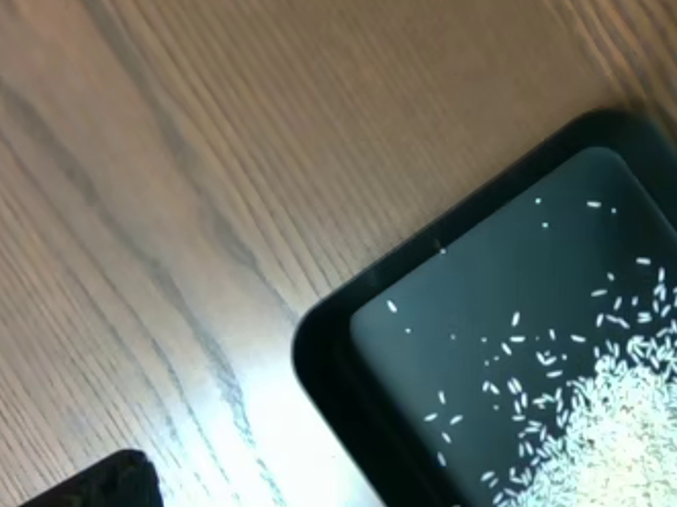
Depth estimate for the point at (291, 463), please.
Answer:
Around 13.1 in.
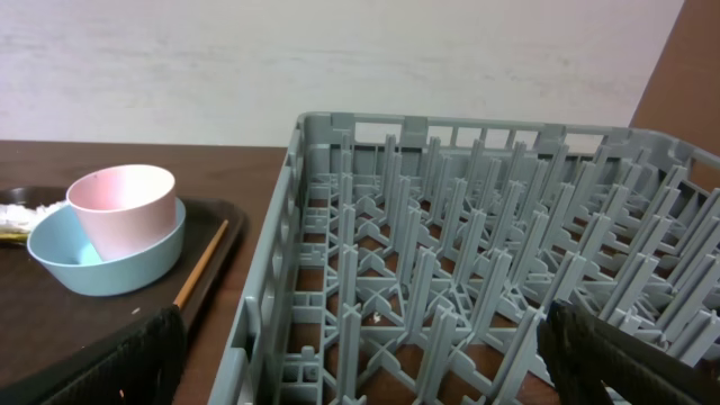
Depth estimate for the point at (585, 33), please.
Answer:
Around 21.3 in.
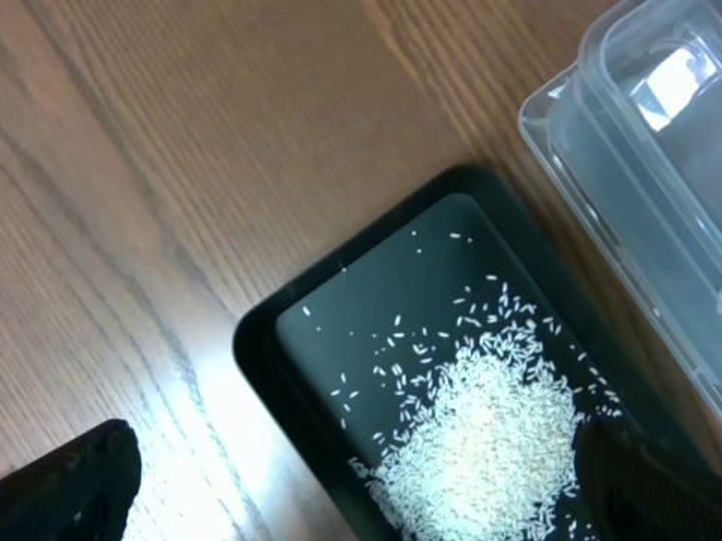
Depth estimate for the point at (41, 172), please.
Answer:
Around 13.3 in.
